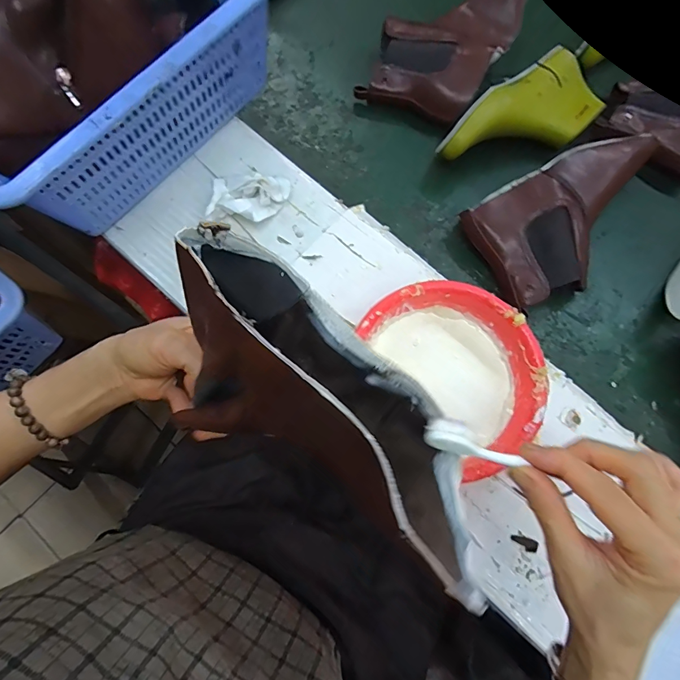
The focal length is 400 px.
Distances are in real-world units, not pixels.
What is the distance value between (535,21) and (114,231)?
0.731 metres

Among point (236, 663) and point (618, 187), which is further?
point (618, 187)

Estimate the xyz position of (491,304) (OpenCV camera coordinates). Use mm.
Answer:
(154, -37, 409)

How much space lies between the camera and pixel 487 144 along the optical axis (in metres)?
0.577

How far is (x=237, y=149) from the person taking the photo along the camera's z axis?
20.41 inches

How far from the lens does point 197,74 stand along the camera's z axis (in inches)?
16.56

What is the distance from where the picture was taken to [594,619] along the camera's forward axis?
0.234 metres

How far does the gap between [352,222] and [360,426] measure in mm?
386

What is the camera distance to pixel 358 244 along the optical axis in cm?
49.7

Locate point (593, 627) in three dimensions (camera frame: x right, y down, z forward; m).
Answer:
(0.149, 0.169, 0.235)

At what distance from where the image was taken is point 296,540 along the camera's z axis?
0.408 m

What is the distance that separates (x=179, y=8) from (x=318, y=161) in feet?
0.748

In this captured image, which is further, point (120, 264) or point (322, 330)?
point (120, 264)

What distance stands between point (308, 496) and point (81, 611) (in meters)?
0.306

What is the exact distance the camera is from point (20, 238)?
0.626 m

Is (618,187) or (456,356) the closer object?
(456,356)

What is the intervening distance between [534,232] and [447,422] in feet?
1.143

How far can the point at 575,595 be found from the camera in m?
0.240

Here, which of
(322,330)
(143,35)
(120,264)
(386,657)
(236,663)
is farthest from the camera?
(120,264)

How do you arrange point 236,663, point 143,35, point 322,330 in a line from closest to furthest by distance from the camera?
1. point 322,330
2. point 236,663
3. point 143,35

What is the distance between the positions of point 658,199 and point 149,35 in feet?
2.292

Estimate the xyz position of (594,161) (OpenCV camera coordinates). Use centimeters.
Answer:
(31.7, -22.2, 50.0)

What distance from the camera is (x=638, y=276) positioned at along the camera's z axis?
0.538 meters
